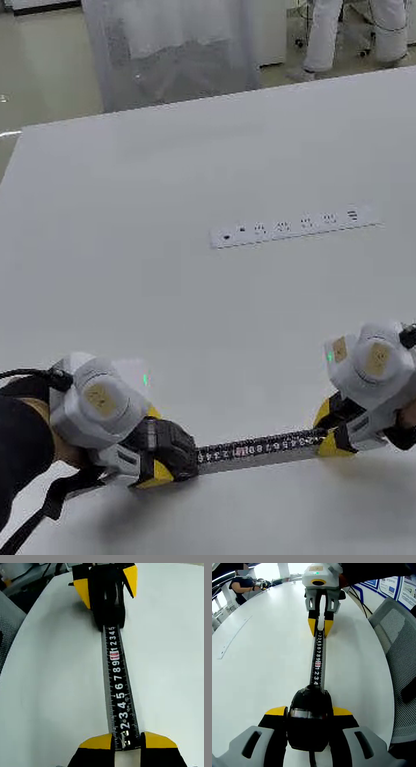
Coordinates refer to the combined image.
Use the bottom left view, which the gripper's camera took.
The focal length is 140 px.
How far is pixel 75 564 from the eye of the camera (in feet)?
0.56

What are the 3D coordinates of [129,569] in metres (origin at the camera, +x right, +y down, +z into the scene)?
(0.034, -0.136, 0.170)

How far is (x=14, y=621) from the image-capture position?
0.29 metres

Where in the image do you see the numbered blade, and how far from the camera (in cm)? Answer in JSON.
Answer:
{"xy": [116, 687], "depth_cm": 14.4}

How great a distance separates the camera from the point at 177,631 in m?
0.19

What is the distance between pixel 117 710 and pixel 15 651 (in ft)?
0.66

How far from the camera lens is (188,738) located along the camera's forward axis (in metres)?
0.11

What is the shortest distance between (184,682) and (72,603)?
24.9 cm

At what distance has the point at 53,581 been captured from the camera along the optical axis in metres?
0.40

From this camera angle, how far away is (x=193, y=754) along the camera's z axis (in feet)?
0.33

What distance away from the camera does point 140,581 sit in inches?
11.41

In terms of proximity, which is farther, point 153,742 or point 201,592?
point 201,592

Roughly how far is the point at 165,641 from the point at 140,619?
56 millimetres

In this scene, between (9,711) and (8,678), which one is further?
(8,678)

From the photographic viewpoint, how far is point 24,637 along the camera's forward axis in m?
0.24

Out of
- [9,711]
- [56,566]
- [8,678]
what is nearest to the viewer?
[9,711]

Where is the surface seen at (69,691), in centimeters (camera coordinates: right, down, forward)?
(-3.8, 3.0, 16.4)

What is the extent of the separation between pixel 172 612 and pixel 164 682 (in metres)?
0.14
